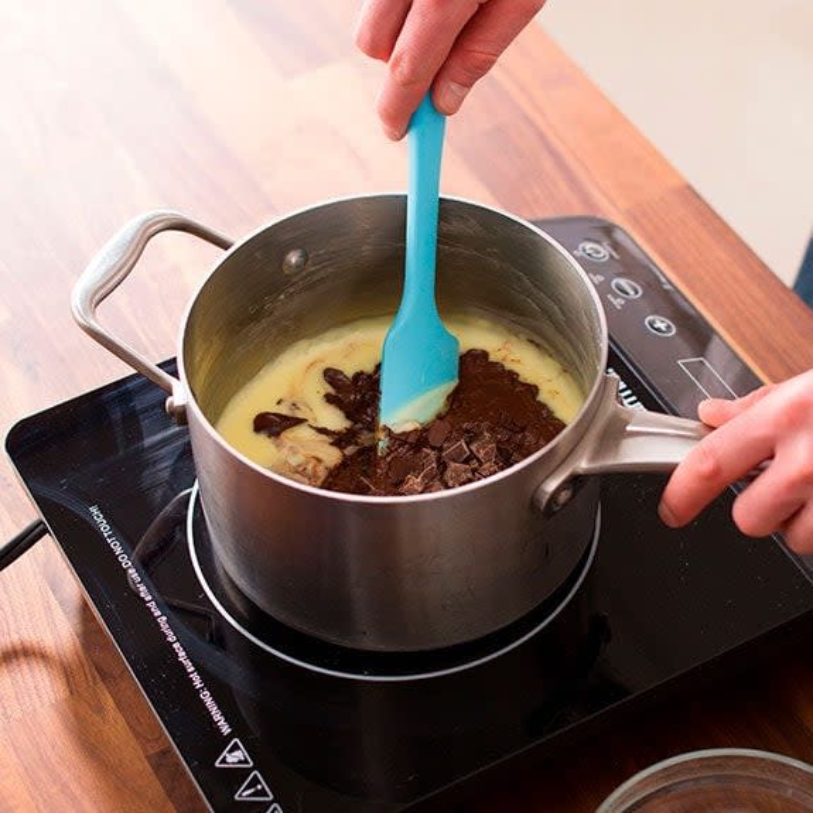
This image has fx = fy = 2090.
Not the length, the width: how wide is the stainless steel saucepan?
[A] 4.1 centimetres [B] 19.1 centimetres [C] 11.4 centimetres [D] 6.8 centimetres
[B] 19.1 centimetres
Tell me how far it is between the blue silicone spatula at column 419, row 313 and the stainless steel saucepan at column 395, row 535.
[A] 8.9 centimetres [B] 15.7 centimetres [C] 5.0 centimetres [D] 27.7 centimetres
[B] 15.7 centimetres
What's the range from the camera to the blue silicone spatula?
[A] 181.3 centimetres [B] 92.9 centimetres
[B] 92.9 centimetres
